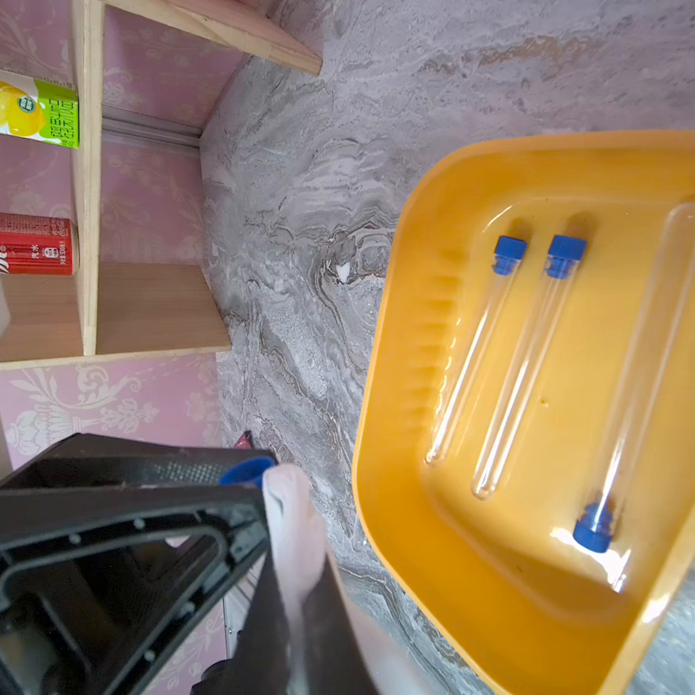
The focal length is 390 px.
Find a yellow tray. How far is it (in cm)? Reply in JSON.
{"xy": [488, 563], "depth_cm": 25.6}
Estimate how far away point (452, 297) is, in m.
0.27
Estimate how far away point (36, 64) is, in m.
0.56
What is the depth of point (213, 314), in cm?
67.0
